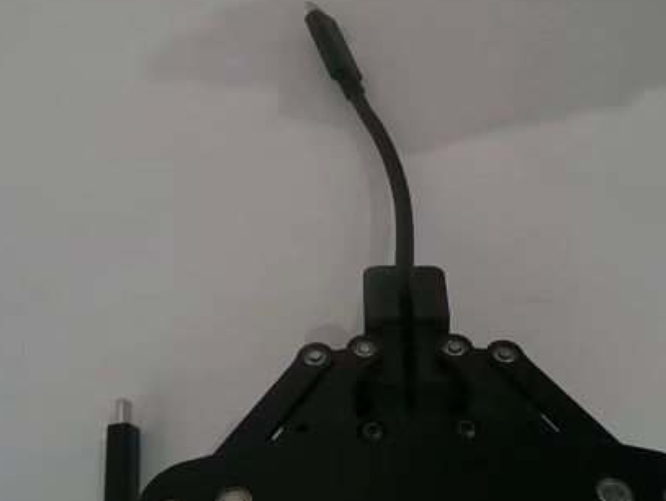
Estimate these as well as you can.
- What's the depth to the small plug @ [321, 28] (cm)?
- approximately 26.2 cm
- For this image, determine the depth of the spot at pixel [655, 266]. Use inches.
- approximately 7.7 in
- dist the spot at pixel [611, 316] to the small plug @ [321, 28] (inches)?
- approximately 6.3 in
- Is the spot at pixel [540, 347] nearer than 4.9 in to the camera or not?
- nope
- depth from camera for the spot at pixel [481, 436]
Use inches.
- approximately 4.6 in
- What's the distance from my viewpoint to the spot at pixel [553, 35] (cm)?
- approximately 24.7 cm
